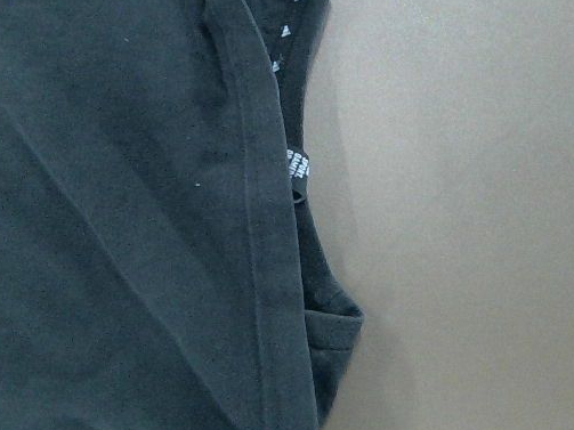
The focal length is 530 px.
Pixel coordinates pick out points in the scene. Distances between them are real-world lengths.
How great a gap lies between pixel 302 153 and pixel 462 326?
0.362 ft

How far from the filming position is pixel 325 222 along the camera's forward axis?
0.262 metres

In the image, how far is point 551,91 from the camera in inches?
10.37

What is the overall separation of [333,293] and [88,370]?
0.120m

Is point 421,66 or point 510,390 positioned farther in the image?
point 421,66

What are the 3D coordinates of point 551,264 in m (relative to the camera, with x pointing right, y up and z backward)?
(0.122, -0.023, -0.251)

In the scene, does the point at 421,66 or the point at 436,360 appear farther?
the point at 421,66

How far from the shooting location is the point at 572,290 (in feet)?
0.816

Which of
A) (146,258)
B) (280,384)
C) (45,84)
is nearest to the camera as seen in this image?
(280,384)

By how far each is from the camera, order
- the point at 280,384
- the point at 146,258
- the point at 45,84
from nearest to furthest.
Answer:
the point at 280,384 < the point at 146,258 < the point at 45,84

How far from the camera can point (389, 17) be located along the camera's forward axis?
276 mm

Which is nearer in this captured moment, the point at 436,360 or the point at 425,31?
the point at 436,360

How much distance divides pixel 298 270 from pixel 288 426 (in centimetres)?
6.5

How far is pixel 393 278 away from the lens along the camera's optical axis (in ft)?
0.838

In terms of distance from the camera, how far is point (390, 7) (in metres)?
0.277

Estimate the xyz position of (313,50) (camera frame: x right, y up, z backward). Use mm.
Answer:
(14, 86, -276)

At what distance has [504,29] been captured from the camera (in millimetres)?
270

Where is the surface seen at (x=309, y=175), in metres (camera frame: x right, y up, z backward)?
(0.011, 0.020, -0.266)

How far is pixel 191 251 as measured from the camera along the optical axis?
24.6 centimetres

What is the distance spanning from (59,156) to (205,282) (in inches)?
3.89

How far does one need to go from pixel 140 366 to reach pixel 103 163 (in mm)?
99

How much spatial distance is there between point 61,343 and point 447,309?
0.183m

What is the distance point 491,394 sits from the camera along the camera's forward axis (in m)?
0.244
